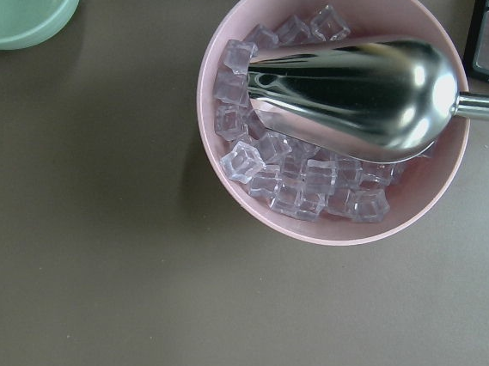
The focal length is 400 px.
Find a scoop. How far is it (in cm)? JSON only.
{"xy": [373, 100], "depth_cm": 27.0}
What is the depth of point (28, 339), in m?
0.343
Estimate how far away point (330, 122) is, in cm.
28.1
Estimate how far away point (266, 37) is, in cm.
31.2
